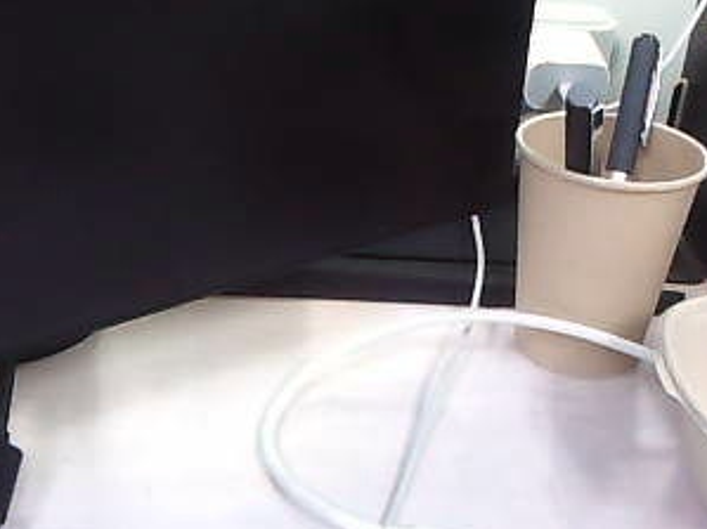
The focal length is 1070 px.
The depth of point x=209, y=438 is 15.5 inches.
The extra depth of point x=315, y=336 over point x=247, y=260 is 2.4 inches.
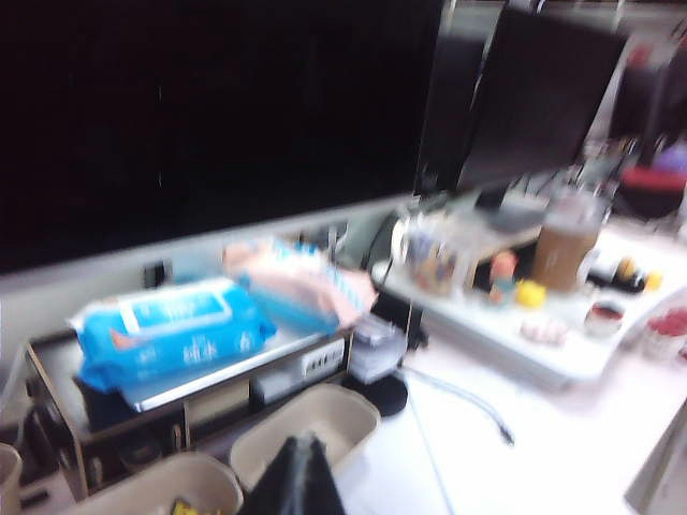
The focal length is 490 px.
The depth of point x=169, y=127 is 18.7 inches.
The extra depth of point x=531, y=218 over the boxes at x=344, y=403 is 19.7 inches.
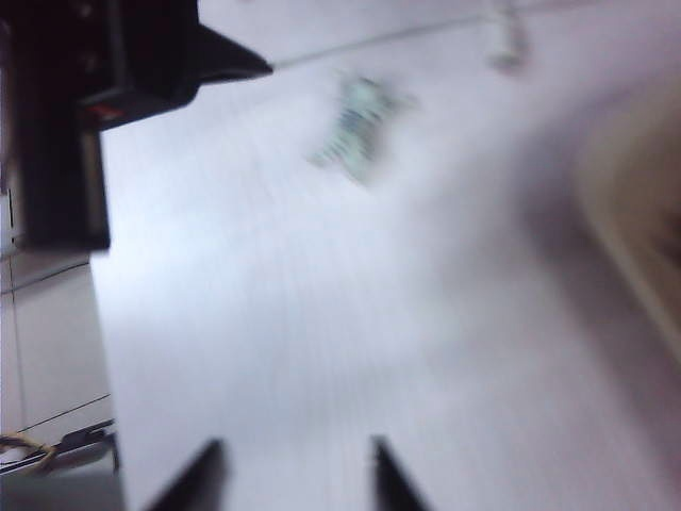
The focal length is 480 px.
The depth of the box at x=628, y=224 is 8.5 inches.
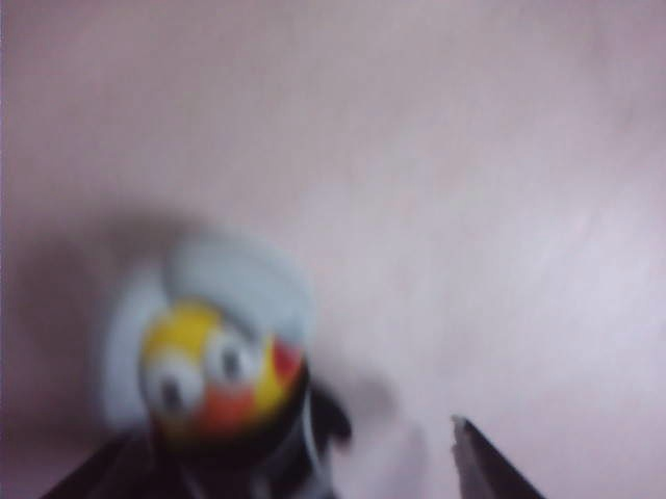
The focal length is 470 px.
The depth of the glossy black-white-yellow striped plastic doll at x=212, y=378 is 3.2 inches.
